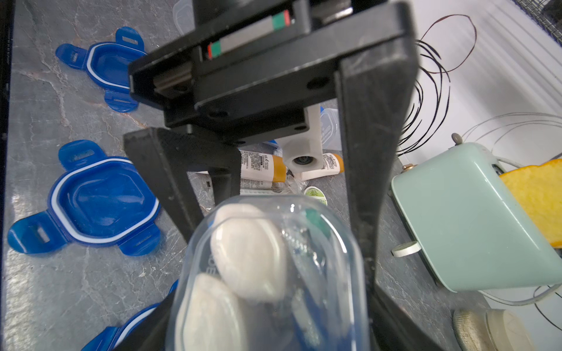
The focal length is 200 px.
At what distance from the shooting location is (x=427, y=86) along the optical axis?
522 millimetres

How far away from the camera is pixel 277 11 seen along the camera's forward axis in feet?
0.211

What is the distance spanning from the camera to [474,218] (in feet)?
1.058

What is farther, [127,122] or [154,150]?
[127,122]

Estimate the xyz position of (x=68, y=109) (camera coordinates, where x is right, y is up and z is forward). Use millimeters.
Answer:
(-227, 66, 214)

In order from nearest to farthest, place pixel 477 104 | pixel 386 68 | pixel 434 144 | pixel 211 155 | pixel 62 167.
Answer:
pixel 386 68
pixel 211 155
pixel 62 167
pixel 477 104
pixel 434 144

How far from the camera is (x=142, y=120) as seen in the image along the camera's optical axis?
0.249m

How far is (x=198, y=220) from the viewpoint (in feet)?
0.308

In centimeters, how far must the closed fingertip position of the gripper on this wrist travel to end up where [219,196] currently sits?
6.2

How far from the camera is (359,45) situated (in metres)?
0.052

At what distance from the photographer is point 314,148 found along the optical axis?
16.7 cm

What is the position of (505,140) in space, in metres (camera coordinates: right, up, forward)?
(0.502, 0.070, 0.427)

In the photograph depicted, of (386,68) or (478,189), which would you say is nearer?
(386,68)

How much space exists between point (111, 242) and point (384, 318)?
0.217 meters

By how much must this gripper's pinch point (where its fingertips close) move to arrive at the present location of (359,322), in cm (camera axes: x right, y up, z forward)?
(2.6, 0.8, -3.4)

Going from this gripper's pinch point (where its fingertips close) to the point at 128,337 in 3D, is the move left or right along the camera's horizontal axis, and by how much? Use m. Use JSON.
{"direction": "left", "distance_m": 0.044}

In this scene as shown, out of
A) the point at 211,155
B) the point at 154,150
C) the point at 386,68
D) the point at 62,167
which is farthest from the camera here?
the point at 62,167

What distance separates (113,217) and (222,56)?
198 millimetres

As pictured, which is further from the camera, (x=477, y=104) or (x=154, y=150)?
(x=477, y=104)

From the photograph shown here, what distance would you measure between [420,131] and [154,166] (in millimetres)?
658

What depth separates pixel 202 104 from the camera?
7.4cm

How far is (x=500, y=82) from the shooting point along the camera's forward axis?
16.64 inches

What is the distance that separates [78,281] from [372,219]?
22.9 centimetres

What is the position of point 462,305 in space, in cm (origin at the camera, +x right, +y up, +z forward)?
(38.0, -24.7, 39.7)

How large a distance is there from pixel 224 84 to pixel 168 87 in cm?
3.4

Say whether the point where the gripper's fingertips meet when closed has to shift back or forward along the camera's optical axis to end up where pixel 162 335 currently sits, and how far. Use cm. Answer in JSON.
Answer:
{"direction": "back", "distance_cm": 3.5}

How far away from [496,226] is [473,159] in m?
0.103
